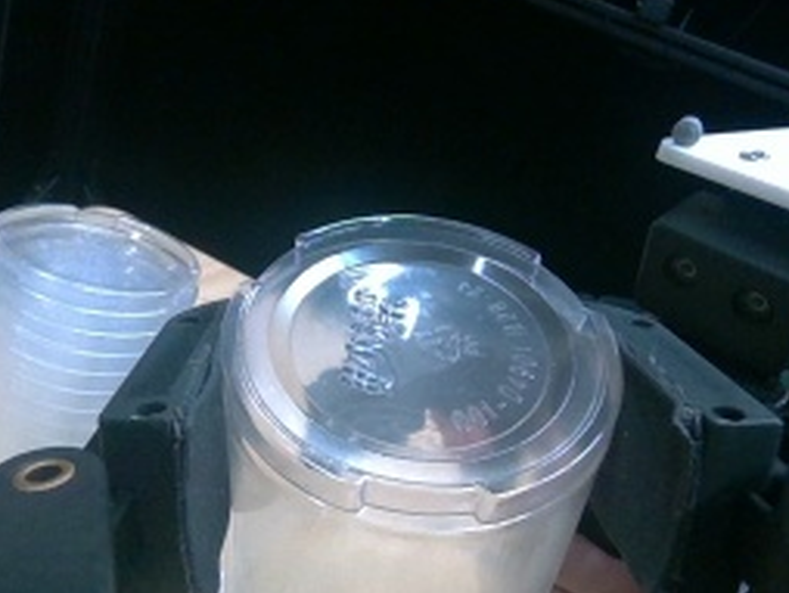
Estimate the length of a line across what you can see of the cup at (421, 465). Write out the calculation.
Real size ~ 4.4 cm
Endpoints: (230, 456), (593, 474)
Size in the image = sqrt((593 - 230)**2 + (474 - 456)**2) = 363 px
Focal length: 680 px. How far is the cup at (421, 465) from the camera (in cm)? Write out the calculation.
Depth = focal length * real size / size in the image = 680 * 4.4 / 363 = 8.2 cm
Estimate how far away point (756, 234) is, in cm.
17.9
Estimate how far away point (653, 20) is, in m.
0.953
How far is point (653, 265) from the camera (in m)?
0.190
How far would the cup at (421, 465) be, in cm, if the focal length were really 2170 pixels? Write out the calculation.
Depth = focal length * real size / size in the image = 2170 * 4.4 / 363 = 26.3 cm
